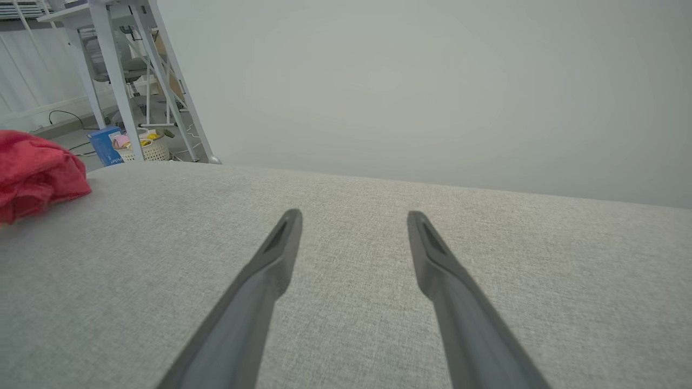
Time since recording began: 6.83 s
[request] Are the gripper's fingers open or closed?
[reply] Open
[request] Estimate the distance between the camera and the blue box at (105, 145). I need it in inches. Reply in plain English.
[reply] That's 55.7 inches.
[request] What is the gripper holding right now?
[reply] Nothing
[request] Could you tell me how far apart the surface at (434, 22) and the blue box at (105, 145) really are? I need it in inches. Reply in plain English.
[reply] 70.0 inches
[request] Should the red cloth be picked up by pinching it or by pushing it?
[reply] Pinching
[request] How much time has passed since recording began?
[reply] 6.83 s
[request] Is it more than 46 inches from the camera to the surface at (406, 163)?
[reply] no
